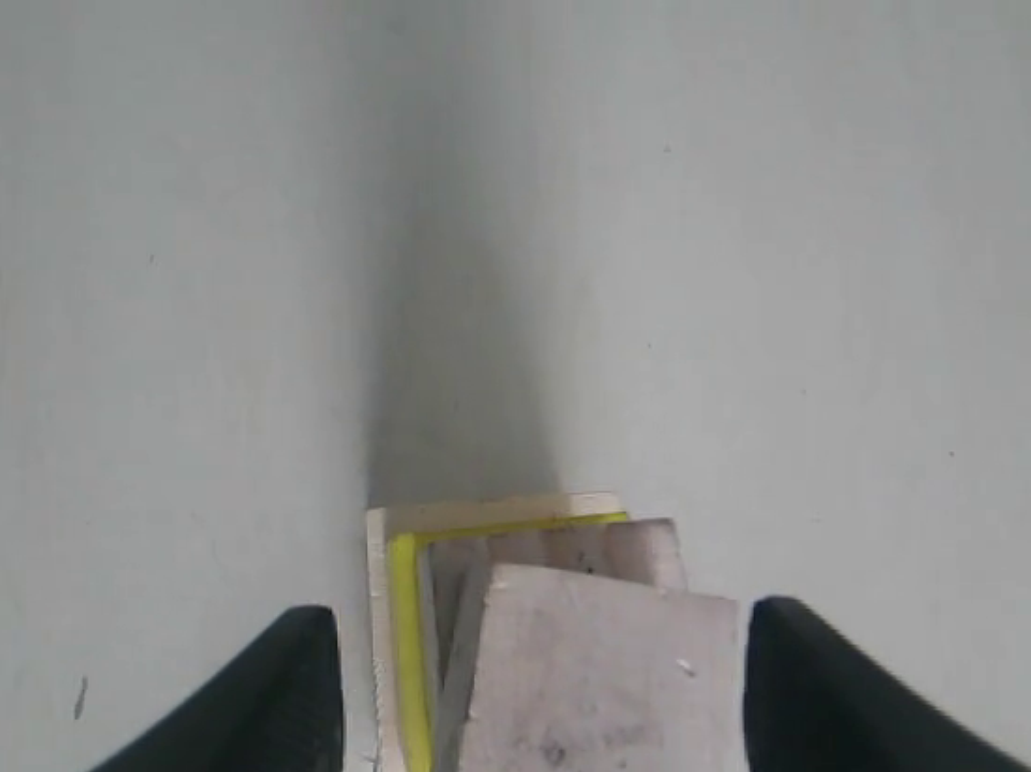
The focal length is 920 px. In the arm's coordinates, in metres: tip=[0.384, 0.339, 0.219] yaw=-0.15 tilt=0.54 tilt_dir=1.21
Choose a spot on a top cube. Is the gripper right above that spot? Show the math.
Top cube: at (583, 722)
Going straight down, the gripper lands at: (527, 663)
Offset right in the image ≈ 0.008 m
Offset up in the image ≈ -0.008 m
Image right, in the arm's axes = (cos(yaw), sin(yaw)) = (cos(-0.15), sin(-0.15)) = (0.989, -0.149)
Image up, in the arm's axes = (-sin(yaw), cos(yaw)) = (0.149, 0.989)
Move = offset right × image right + offset up × image up = 0.008 × (0.989, -0.149) + (-0.008) × (0.149, 0.989) = (0.007, -0.009) m
Target = tip + move = (0.384, 0.339) + (0.007, -0.009) = (0.391, 0.330) m
Length of the move = √(0.007² + (-0.009)²) = 0.011 m
Lined up (within 0.02 m)? 0.011 < 0.02, so yes
